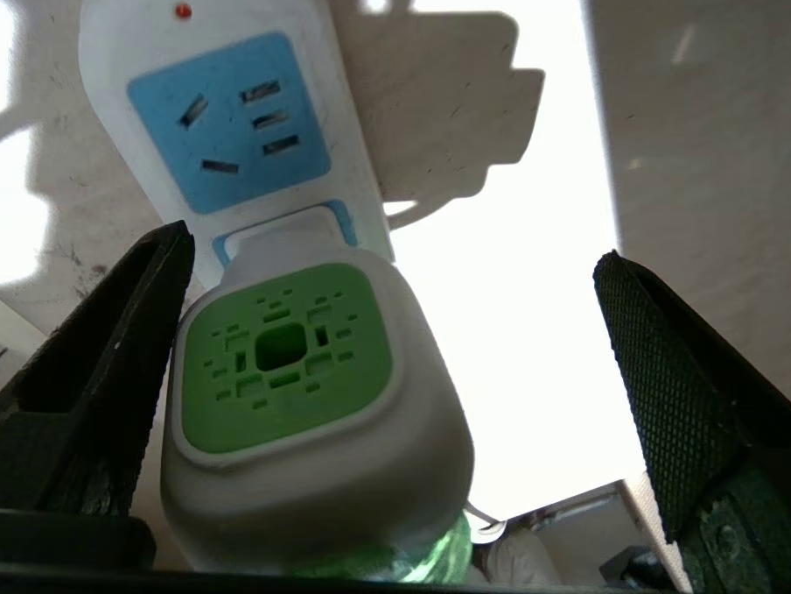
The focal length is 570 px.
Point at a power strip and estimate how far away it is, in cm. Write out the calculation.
Location: (210, 53)
Endpoints: (117, 148), (347, 84)
Size in pixels = √((347 - 117)² + (148 - 84)²) = 239 px
True size ≈ 5.2 cm
Distance from the camera = focal length × true size / size in pixels = 570 × 5.2 / 239 = 12.4 cm
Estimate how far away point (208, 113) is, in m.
0.121
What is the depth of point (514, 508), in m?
0.336
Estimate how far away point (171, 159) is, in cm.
12.6
